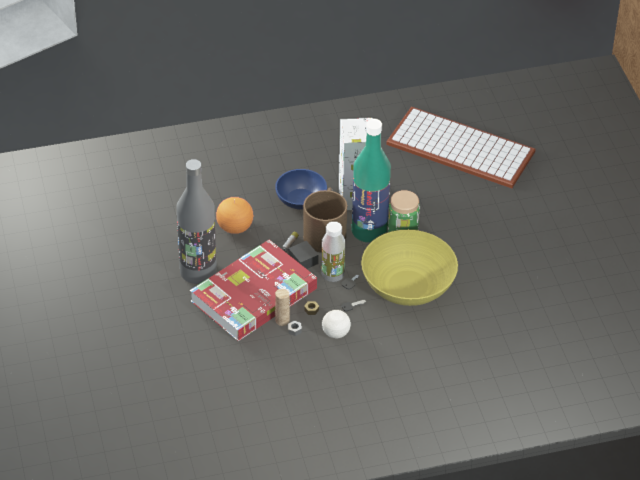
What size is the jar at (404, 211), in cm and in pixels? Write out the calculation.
True size ≈ 8.1 cm
Opposite edges: (404, 190), (404, 229)
Size in pixels = 229 - 190 = 39 px
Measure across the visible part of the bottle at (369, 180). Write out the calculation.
True size ≈ 7.4 cm
Opposite edges: (353, 180), (389, 181)
Size in pixels = √((389 - 353)² + (181 - 180)²) = 36 px
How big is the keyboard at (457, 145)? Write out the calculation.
True size ≈ 29.9 cm
Opposite edges: (398, 125), (524, 168)
Size in pixels = √((524 - 398)² + (168 - 125)²) = 133 px
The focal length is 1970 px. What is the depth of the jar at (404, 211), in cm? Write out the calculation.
Depth = focal length · true size / size in pixels = 1970 · 8.1 / 39 = 409.2 cm
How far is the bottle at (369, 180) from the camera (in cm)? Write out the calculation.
Depth = focal length · true size / size in pixels = 1970 · 7.4 / 36 = 404.9 cm
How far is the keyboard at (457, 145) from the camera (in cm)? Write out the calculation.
Depth = focal length · true size / size in pixels = 1970 · 29.9 / 133 = 442.9 cm
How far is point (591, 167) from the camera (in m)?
4.309
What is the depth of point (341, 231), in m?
4.093
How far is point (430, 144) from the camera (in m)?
4.329
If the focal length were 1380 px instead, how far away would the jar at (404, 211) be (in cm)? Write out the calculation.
Depth = focal length · true size / size in pixels = 1380 · 8.1 / 39 = 286.6 cm
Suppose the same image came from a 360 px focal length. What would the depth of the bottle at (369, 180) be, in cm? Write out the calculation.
Depth = focal length · true size / size in pixels = 360 · 7.4 / 36 = 74.0 cm
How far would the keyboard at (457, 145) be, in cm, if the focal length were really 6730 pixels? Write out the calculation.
Depth = focal length · true size / size in pixels = 6730 · 29.9 / 133 = 1513.0 cm
